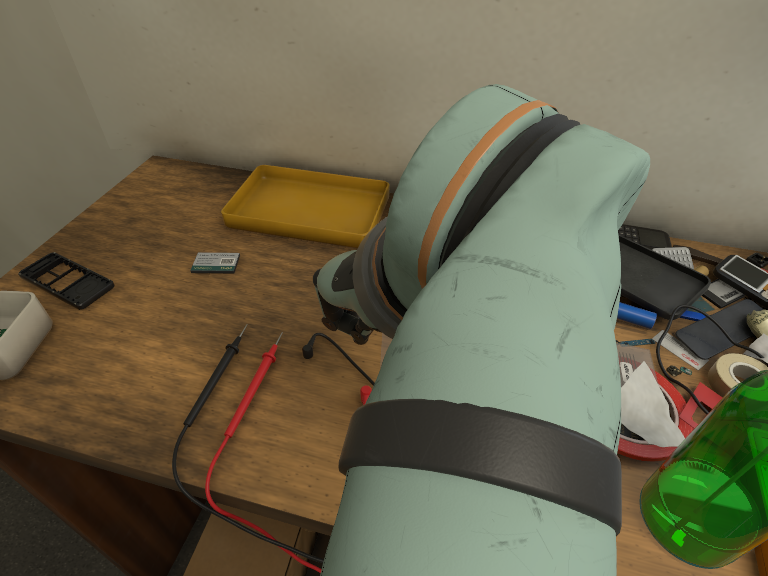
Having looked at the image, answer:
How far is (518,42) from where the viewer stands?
0.531 m

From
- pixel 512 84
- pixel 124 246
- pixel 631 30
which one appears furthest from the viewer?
pixel 124 246

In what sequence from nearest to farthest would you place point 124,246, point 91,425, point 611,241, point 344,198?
point 611,241, point 91,425, point 124,246, point 344,198

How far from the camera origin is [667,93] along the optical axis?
0.527 m

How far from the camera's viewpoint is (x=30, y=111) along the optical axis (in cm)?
78.2

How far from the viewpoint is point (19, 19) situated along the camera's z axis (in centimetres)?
67.3

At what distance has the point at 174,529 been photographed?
1.010m

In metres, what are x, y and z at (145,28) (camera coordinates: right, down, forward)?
(-0.313, -0.341, 0.633)

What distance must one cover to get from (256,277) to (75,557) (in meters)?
0.915

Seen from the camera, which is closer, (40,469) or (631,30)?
(631,30)

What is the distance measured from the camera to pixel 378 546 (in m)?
0.096

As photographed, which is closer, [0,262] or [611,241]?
[611,241]

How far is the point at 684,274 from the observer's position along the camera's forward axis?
1.817 feet

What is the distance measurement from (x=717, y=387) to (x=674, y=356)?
0.047 m

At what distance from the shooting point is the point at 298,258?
1.964 feet

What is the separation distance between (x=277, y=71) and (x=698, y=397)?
0.604 metres

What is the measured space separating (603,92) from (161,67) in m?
0.575

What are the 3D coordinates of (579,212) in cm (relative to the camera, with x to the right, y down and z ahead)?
(5.1, -2.0, 12.7)

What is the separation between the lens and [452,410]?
4.12 inches

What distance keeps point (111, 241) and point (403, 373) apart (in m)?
0.617

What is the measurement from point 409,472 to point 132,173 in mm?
773

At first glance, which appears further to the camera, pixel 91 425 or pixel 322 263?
pixel 322 263

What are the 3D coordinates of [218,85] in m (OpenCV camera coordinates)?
(-0.227, -0.278, 0.662)
